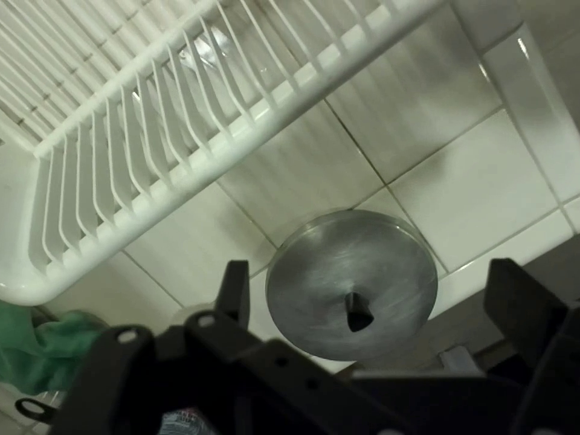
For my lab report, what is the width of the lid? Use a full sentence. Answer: The width of the lid is 15.0 cm.
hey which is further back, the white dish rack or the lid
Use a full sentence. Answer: Between the white dish rack and the lid, the greater distance from the camera belongs to the lid.
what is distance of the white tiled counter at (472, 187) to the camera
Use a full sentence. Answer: The camera sees the white tiled counter at a depth of 37.5 cm.
